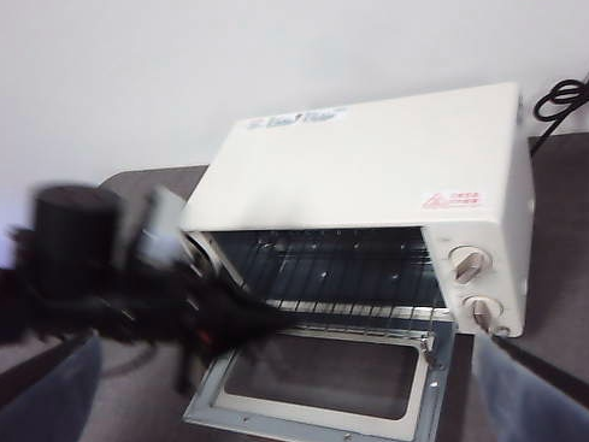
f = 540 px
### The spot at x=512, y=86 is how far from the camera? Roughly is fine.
The camera is 58 cm from the spot at x=512, y=86.

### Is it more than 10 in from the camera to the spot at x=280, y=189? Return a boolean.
True

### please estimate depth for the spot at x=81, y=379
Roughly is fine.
11 cm.

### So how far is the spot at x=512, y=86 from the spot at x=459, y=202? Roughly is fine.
The distance is about 18 cm.

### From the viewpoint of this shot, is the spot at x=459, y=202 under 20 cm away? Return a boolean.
False

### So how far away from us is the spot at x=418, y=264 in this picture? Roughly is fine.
The camera is 65 cm from the spot at x=418, y=264.

